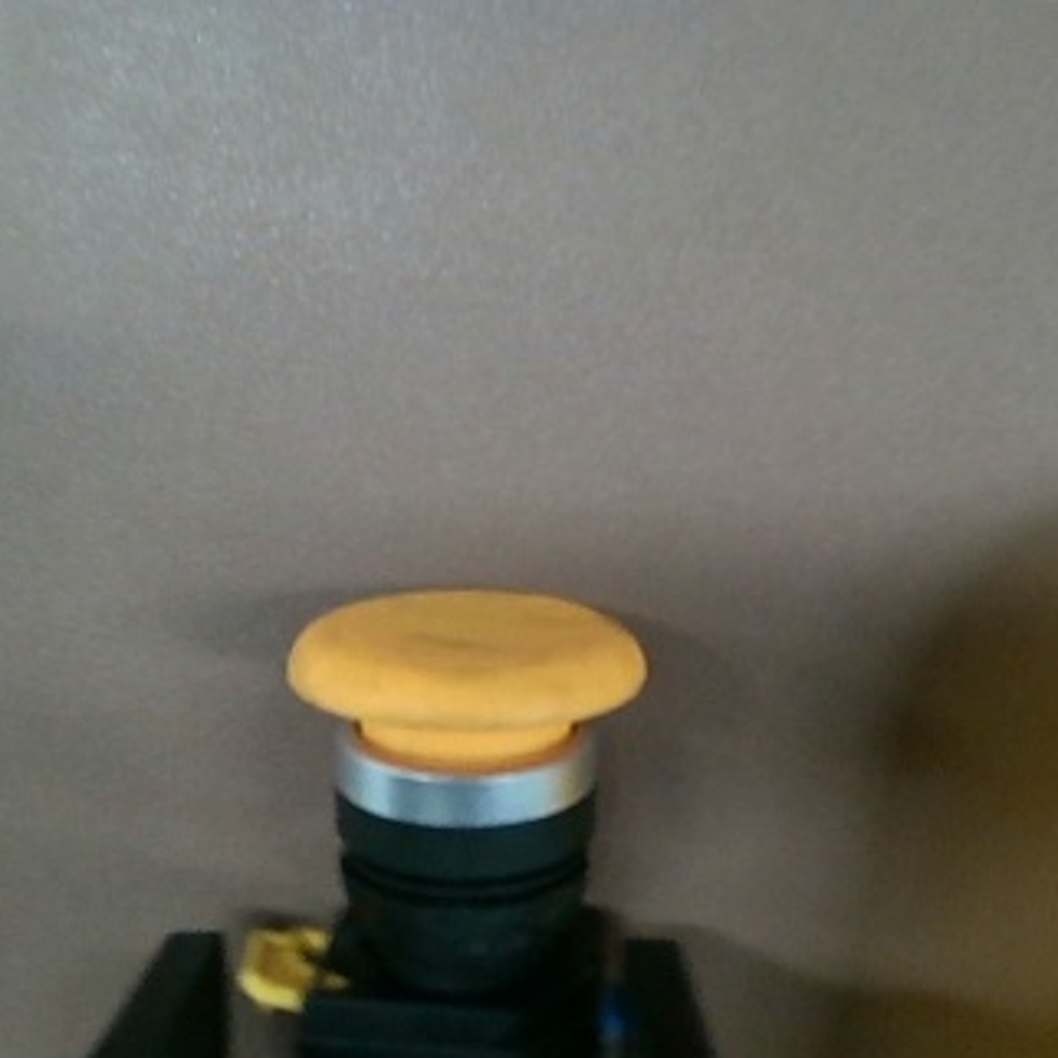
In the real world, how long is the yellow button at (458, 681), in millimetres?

38

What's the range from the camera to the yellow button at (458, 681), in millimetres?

131

